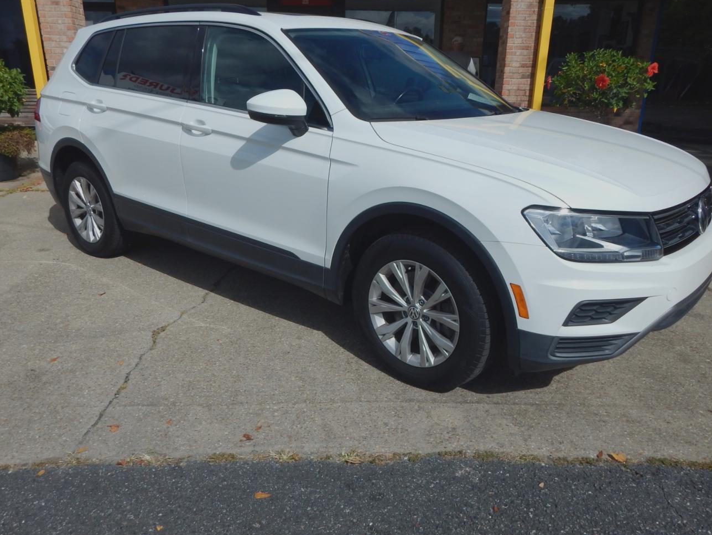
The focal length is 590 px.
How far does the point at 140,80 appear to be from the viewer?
4.26m

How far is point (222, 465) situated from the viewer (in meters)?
2.61

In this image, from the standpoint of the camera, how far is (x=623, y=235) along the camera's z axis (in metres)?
2.58

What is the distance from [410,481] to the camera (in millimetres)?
2523

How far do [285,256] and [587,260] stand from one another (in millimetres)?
1718

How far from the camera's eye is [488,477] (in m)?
2.55

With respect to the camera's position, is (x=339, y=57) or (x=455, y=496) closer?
(x=455, y=496)

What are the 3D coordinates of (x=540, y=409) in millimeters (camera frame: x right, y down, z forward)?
(939, 720, 3048)

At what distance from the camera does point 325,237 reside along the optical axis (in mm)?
3290

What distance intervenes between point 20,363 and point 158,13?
8.46ft

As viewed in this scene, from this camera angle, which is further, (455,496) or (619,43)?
(619,43)

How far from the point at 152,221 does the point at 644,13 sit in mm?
11777

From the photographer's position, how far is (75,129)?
4.63 meters

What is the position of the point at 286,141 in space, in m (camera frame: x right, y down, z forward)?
(-0.39, -0.71, 3.33)

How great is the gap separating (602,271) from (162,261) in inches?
146

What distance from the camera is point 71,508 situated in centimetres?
237

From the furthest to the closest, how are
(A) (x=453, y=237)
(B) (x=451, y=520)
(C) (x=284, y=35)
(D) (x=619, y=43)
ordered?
1. (D) (x=619, y=43)
2. (C) (x=284, y=35)
3. (A) (x=453, y=237)
4. (B) (x=451, y=520)

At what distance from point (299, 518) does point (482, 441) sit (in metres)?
0.94

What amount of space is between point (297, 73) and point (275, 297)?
169cm

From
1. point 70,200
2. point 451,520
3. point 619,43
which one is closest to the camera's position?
point 451,520

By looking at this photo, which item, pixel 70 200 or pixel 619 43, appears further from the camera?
pixel 619 43

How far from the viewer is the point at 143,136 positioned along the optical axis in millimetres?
4124

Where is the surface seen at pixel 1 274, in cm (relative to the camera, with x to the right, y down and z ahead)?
(-285, 6, 479)
